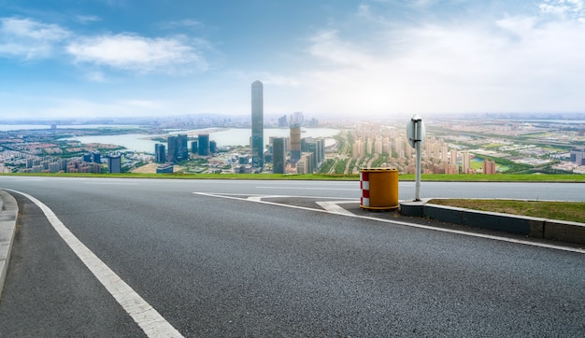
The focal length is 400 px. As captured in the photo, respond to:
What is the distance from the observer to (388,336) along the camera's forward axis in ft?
9.81

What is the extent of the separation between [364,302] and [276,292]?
88 cm

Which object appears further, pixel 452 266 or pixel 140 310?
pixel 452 266

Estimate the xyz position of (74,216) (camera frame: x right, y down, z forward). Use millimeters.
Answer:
(-5200, 1125, 9539)

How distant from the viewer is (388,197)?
8.95 meters

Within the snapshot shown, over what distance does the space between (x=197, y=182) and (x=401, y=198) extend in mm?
11399

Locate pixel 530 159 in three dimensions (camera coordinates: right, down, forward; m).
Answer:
(13.85, -0.57, 23.31)

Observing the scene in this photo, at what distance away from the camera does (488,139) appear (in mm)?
28812

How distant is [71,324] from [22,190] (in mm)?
17335

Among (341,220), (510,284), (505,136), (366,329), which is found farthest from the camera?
(505,136)

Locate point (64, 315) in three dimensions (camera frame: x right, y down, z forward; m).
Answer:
(-2.03, 1.30, 3.56)

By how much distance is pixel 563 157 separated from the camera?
72.6ft

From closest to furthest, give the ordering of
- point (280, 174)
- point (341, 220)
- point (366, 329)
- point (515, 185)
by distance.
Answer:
point (366, 329), point (341, 220), point (515, 185), point (280, 174)

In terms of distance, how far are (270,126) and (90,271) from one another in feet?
202

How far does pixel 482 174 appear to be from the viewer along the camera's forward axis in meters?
20.8

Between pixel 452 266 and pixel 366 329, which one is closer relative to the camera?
pixel 366 329

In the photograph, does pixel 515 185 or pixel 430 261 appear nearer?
pixel 430 261

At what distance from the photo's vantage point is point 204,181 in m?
20.3

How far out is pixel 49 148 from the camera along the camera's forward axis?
44.5 meters

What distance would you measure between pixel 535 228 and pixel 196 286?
5.22 meters

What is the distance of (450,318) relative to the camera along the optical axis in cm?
330

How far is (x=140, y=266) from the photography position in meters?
5.04

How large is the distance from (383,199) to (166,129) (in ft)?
158
